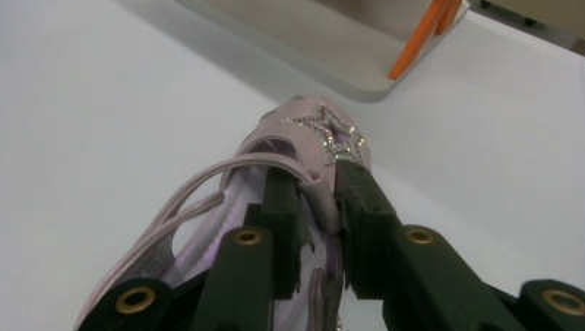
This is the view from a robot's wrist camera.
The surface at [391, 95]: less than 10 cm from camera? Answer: No
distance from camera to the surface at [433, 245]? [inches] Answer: 2.7
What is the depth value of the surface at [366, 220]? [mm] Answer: 76
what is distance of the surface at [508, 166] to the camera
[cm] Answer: 22.9
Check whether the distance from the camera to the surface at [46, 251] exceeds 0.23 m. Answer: No
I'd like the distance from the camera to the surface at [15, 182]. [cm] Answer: 16.7
